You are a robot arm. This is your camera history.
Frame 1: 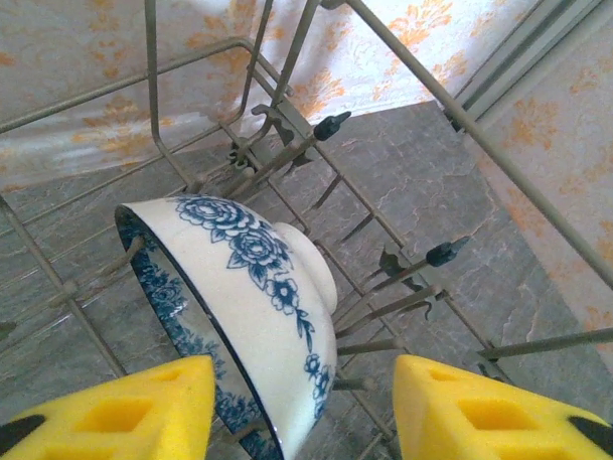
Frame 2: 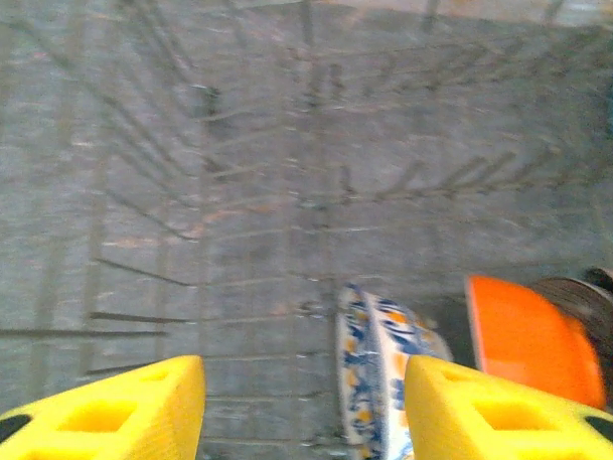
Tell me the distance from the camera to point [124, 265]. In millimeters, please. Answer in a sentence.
Relative to the camera, point [124, 265] sits at a depth of 375 millimeters.
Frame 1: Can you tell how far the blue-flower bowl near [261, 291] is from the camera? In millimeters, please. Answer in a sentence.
The distance between the camera and the blue-flower bowl near [261, 291] comes out to 112 millimeters.
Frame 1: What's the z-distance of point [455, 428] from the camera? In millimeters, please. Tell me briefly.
Point [455, 428] sits 61 millimeters from the camera.
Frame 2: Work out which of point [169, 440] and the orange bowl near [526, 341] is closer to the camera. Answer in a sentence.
In the comparison between point [169, 440] and the orange bowl near [526, 341], the closer to the camera is point [169, 440].
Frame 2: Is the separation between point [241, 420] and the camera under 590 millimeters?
Yep.
